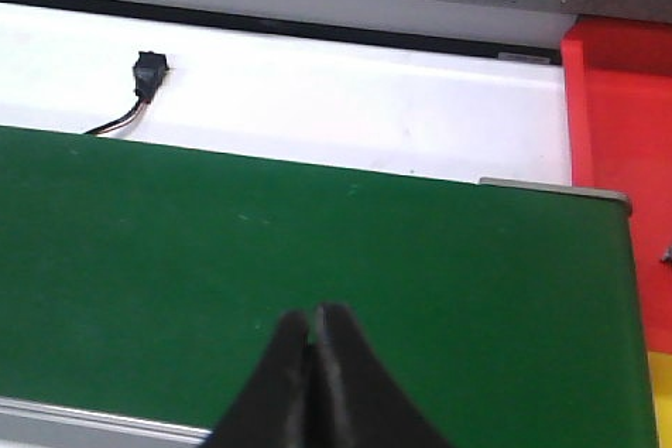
Distance from the fingertips to the green conveyor belt: 25.4 cm.
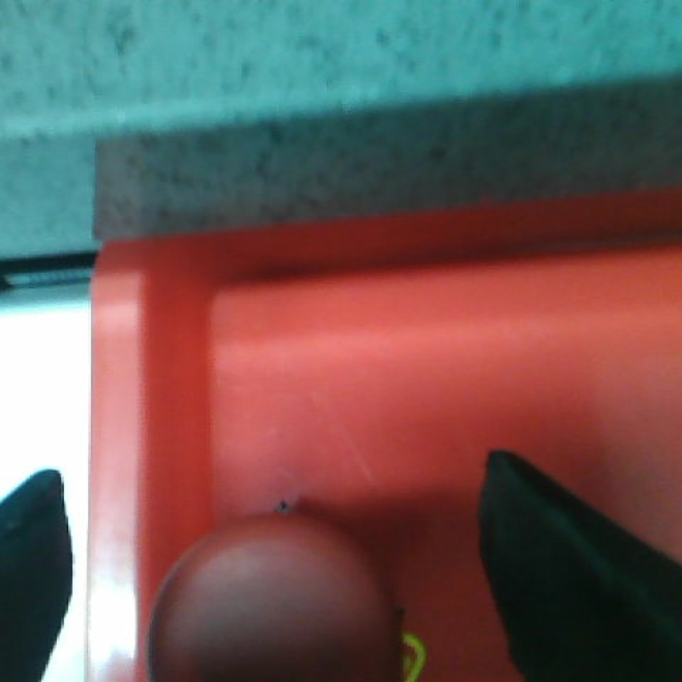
Distance from the fingertips to the red tray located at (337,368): 7.2 cm.
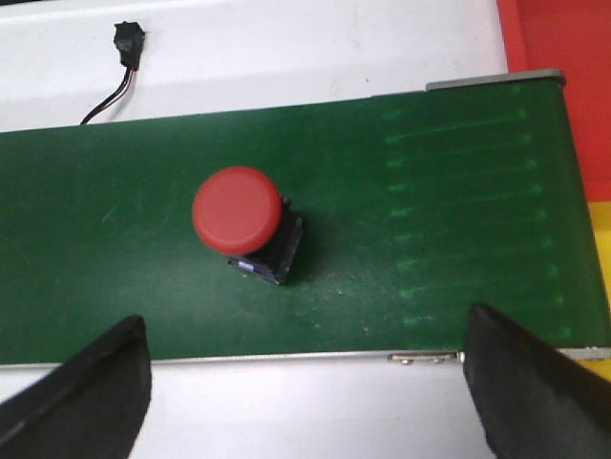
Distance from the fingertips to the red button: 9.6 cm.
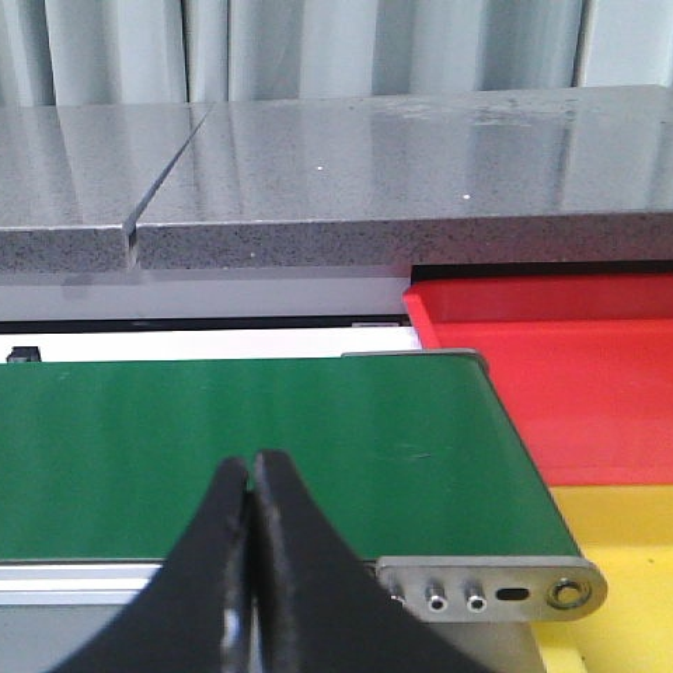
Distance from the fingertips to the yellow tray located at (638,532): 29.7 cm.
